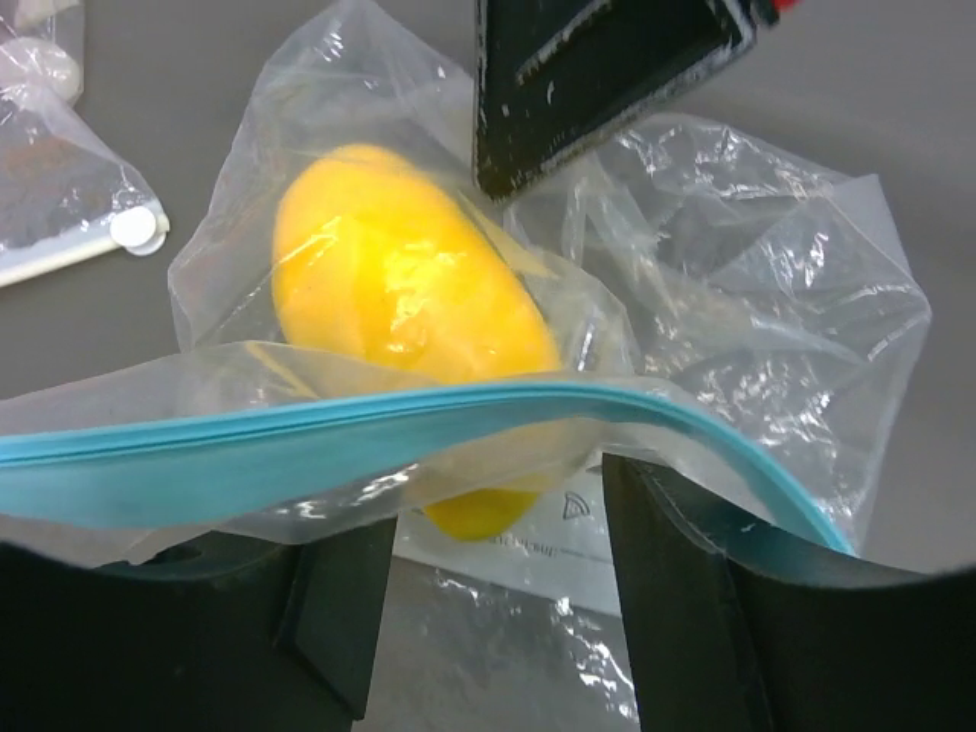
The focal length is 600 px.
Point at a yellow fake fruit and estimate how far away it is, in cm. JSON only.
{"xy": [388, 278], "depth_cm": 14.8}
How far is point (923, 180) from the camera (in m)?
0.214
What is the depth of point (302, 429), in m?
0.098
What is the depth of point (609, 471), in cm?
13.6
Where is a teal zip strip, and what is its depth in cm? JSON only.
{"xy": [215, 468], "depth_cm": 9.5}
